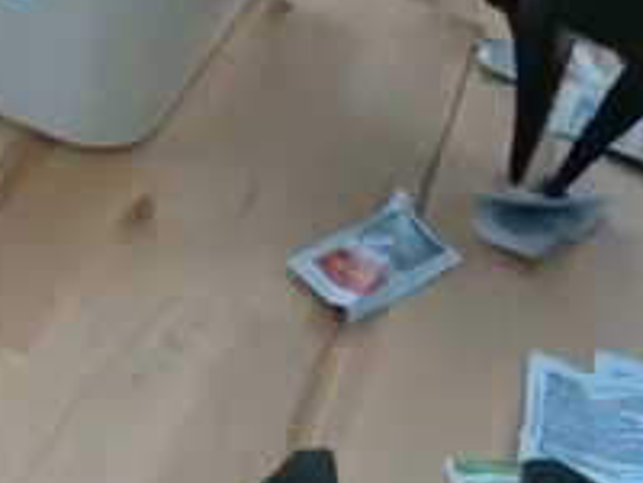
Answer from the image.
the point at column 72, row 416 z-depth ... 0.287 m.
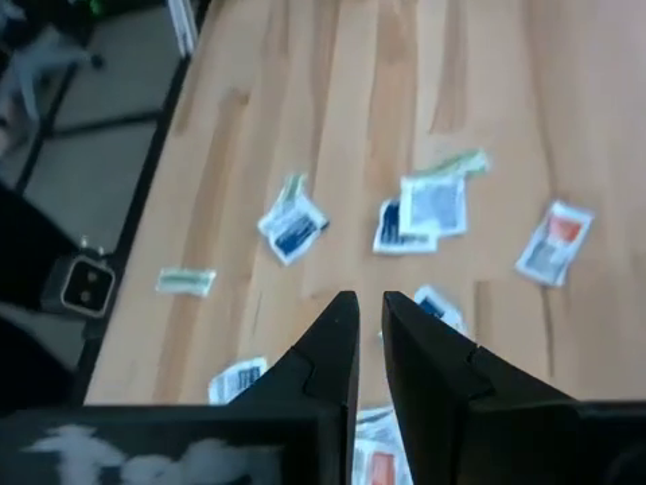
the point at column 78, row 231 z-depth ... 2.118 m.
